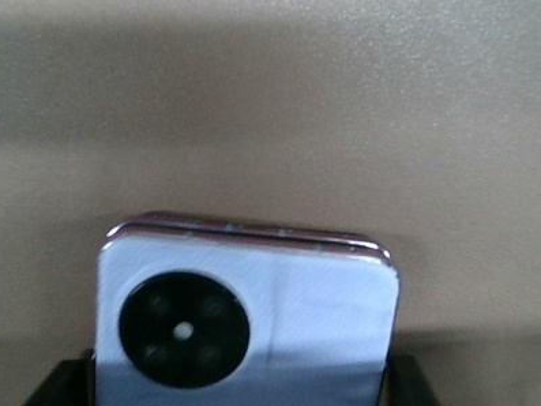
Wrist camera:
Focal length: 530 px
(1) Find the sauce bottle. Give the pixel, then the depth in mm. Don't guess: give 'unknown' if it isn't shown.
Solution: unknown
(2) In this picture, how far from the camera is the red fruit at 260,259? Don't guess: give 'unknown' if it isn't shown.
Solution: unknown
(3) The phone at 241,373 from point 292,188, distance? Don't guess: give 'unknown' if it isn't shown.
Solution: 50 millimetres
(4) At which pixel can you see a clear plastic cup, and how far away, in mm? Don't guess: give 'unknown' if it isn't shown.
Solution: unknown
